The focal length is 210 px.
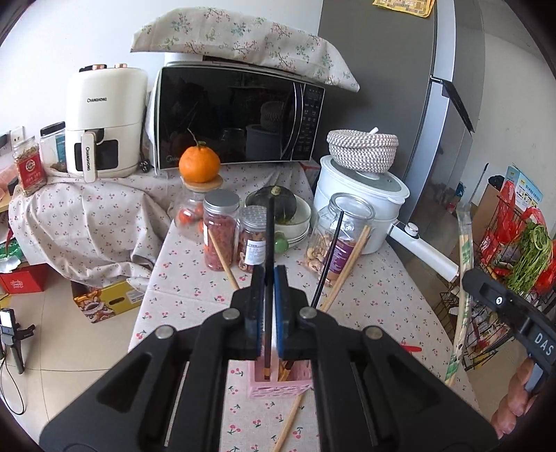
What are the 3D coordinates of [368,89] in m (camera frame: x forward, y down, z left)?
(0.568, -0.435, -0.337)

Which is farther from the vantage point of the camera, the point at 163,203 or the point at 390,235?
the point at 163,203

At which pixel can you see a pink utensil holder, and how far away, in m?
(278,384), 0.155 m

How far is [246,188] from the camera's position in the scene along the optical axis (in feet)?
2.057

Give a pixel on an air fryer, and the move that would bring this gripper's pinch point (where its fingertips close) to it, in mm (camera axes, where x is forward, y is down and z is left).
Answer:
[104, 121], offset (216, -257, 379)

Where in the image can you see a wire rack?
[514,250]

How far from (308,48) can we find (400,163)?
0.421m

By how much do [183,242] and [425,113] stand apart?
725 mm

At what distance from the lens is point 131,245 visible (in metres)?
0.498

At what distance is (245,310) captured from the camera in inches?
3.18

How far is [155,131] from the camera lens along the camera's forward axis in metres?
0.397

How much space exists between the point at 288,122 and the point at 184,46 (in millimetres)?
339

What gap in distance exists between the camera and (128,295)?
520 millimetres

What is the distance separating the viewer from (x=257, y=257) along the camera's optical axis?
1.238ft

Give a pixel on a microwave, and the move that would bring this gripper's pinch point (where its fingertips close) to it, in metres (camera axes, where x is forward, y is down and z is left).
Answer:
(239, 118), offset (0.345, -0.276, 0.070)

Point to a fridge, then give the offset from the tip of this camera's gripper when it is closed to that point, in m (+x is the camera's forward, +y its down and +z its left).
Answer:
(399, 87), offset (0.340, -0.434, -0.400)

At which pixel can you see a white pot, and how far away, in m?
[389,215], 0.413 m

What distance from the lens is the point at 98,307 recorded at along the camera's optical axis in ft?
1.478

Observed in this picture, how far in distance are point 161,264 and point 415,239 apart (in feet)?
1.763

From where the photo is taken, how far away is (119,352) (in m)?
0.422

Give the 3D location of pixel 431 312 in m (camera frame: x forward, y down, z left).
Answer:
(0.343, 0.214, -0.368)

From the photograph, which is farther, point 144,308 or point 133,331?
point 144,308

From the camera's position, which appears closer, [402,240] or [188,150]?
[188,150]
